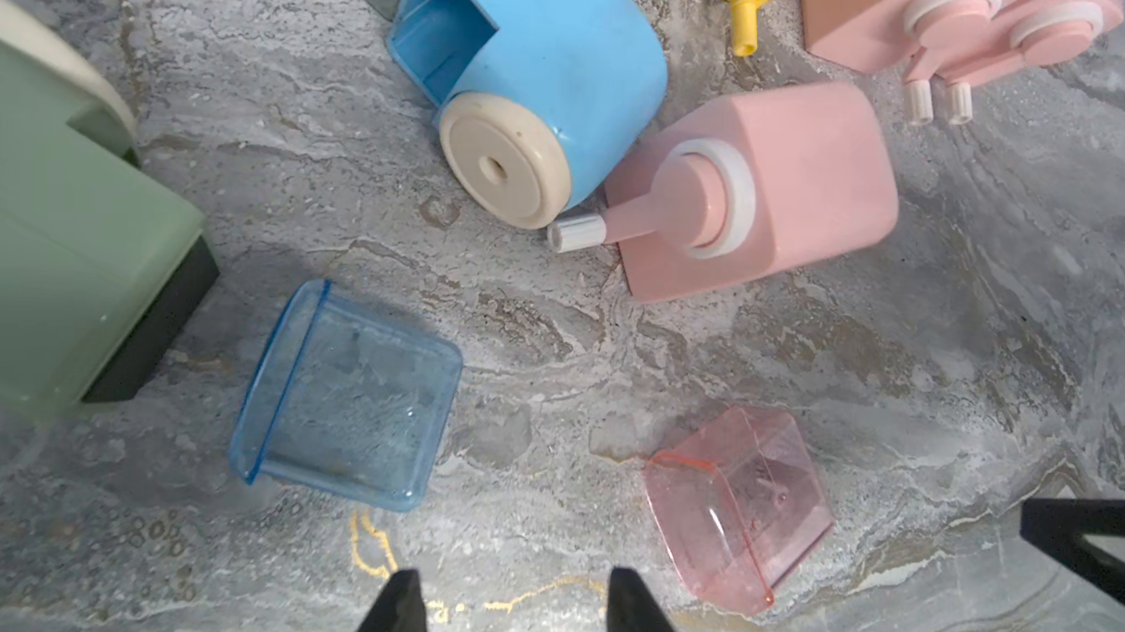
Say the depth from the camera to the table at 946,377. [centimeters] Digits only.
30.3
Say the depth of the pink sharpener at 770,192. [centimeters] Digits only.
16.2
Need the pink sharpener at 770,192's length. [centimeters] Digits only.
11.1
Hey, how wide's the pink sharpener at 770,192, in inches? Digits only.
2.1
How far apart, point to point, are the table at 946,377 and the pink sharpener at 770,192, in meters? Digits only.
0.224
